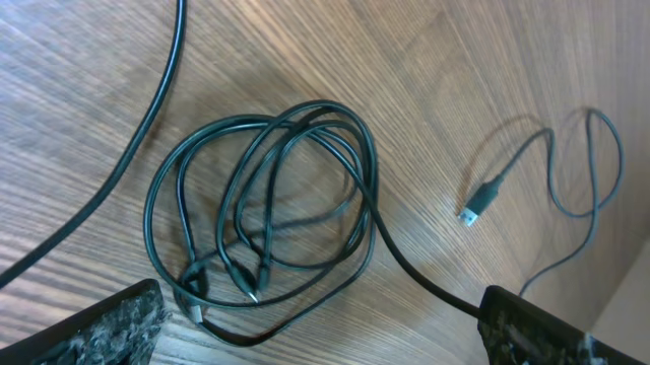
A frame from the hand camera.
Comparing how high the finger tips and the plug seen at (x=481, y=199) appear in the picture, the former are lower.
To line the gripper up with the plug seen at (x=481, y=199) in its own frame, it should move 135 mm right and 65 mm down.
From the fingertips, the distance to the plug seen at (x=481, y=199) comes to 233 mm.
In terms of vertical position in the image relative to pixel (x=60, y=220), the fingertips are further down.
